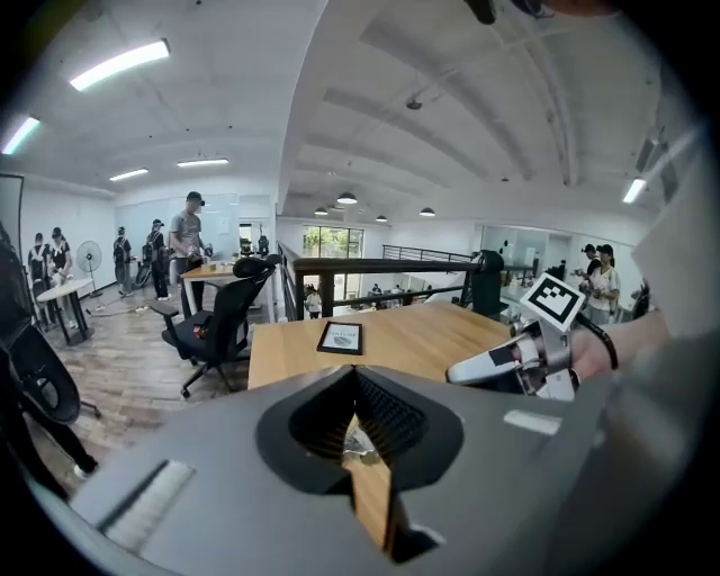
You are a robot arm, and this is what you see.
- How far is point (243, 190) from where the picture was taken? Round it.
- 386 centimeters
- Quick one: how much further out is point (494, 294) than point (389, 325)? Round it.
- 39 centimeters
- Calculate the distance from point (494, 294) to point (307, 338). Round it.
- 140 centimeters
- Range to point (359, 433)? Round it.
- 28 centimeters
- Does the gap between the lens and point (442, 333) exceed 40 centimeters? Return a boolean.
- true
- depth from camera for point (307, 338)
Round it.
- 62 centimeters
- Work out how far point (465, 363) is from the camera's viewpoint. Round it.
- 17 centimeters
